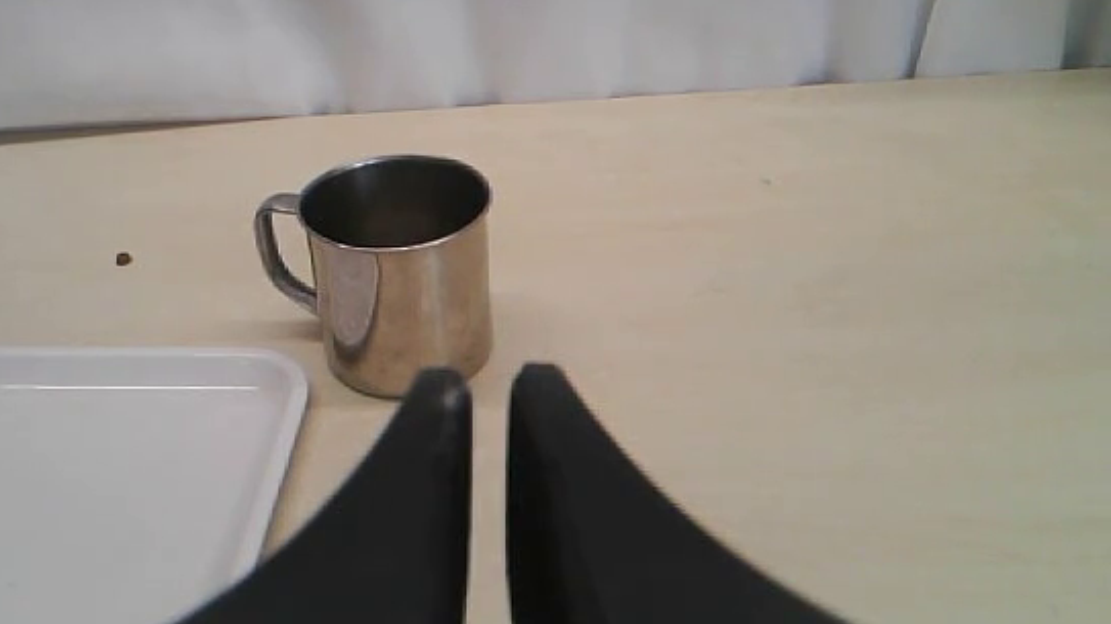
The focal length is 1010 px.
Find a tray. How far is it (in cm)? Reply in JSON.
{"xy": [17, 508], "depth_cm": 38.9}
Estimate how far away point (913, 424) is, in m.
0.406
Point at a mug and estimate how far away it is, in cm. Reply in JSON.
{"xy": [395, 226], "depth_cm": 46.7}
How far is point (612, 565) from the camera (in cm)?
7.3
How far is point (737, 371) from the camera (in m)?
0.439
